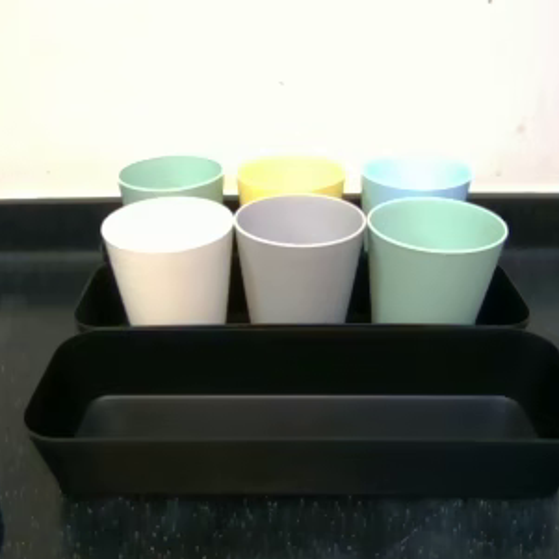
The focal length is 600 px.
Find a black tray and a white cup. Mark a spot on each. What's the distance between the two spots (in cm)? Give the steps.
Black tray: pixel (286, 411), depth ≈ 34.1 cm
White cup: pixel (166, 234), depth ≈ 37.7 cm
Difference across the image ≈ 12.9 cm
Depth difference = 37.7 - 34.1 = 3.6 cm
Total distance = √(difference across the image² + depth difference²) = √(12.9² + 3.6²) = 13.4 cm
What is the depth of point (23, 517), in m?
0.29
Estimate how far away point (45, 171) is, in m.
0.50
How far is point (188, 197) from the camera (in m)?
0.38
